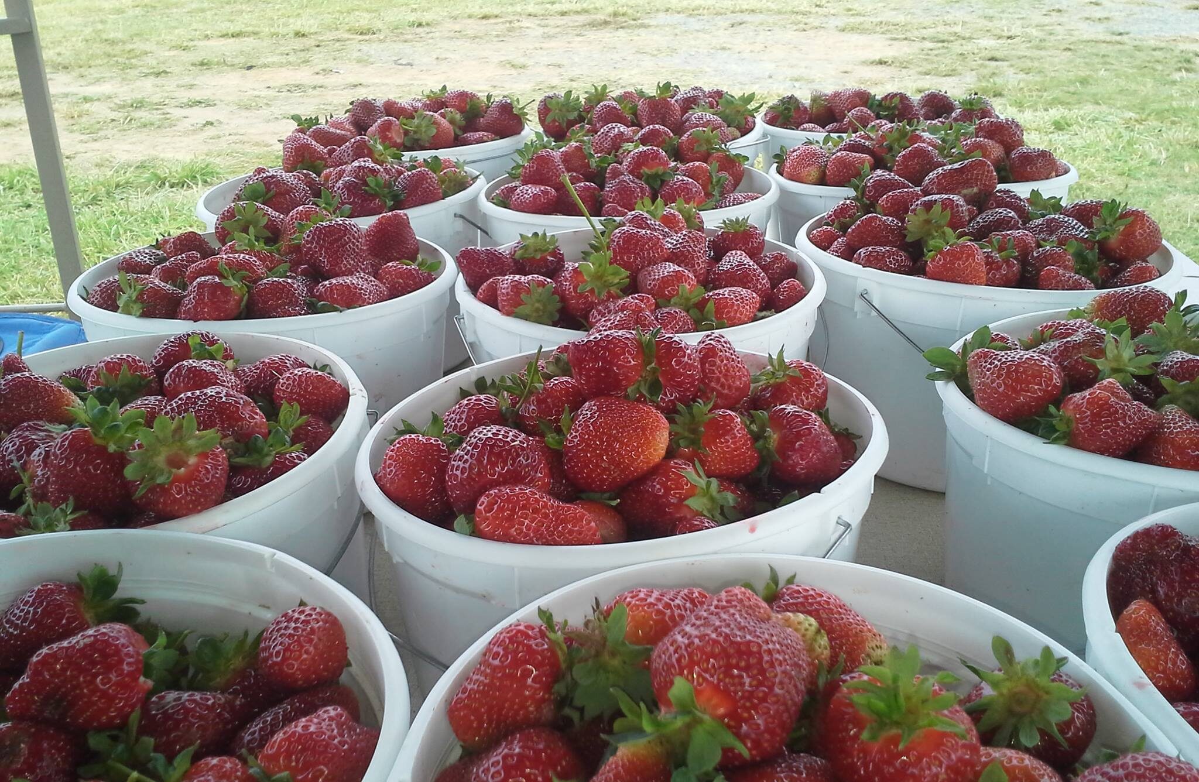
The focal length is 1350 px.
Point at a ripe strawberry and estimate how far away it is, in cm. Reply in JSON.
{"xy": [734, 673], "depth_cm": 38.1}
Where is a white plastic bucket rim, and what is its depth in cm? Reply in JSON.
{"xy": [600, 551], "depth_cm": 48.6}
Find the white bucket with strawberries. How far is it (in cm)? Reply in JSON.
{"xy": [607, 472], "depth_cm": 51.0}
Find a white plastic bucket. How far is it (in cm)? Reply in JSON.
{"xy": [545, 570], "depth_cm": 48.8}
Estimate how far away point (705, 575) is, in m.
0.48
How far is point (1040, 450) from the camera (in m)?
0.56
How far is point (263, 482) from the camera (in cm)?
55.3
